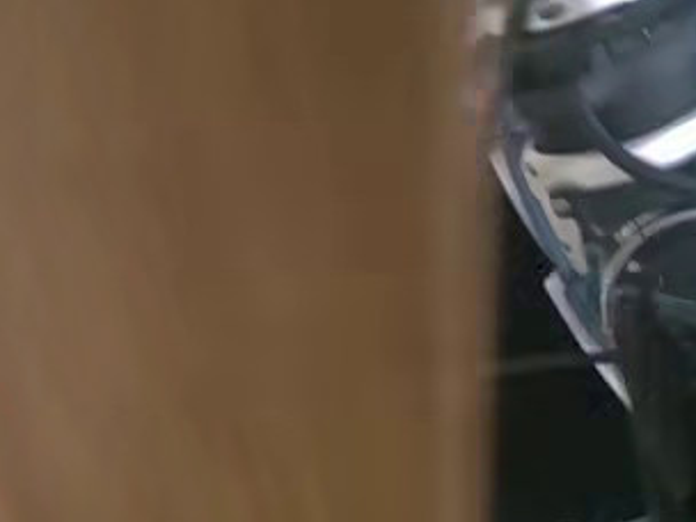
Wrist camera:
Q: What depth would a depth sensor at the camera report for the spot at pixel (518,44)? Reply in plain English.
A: It's roughly 258 mm from the lens.
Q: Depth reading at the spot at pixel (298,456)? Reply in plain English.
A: Looks like 63 mm.
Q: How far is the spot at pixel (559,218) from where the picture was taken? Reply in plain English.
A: It's about 300 mm away.
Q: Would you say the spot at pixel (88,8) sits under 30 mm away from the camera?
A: no
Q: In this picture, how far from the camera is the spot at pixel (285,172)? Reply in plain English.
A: Somewhere near 53 mm.
